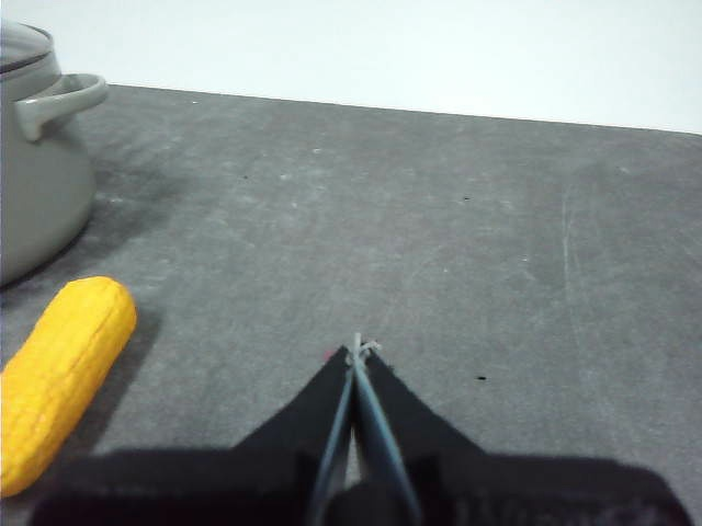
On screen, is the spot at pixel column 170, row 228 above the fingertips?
Yes
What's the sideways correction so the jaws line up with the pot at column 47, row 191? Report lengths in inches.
left 8.0
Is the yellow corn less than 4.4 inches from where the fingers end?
No
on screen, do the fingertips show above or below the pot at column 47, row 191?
Below
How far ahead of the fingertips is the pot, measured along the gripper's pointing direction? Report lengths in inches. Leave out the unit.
8.4
